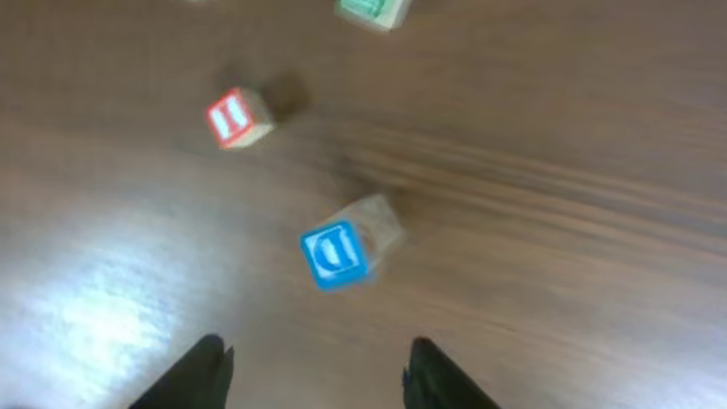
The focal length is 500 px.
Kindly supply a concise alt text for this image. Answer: Gripper above small coloured blocks on a brown surface
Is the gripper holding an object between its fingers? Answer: No, nothing is held between the gripper's fingers.
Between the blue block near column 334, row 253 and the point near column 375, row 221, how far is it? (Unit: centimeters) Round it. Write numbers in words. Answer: Eight centimetres.
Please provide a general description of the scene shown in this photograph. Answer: Several small blocks with coloured faces rest on a brown, wood-like surface, and two dark gripper fingers enter from the bottom edge. One block has a blue face, one has a red face, and a green-faced one is partly cut off at the top. The image is somewhat blurry, and a bright reflection appears at the lower left.
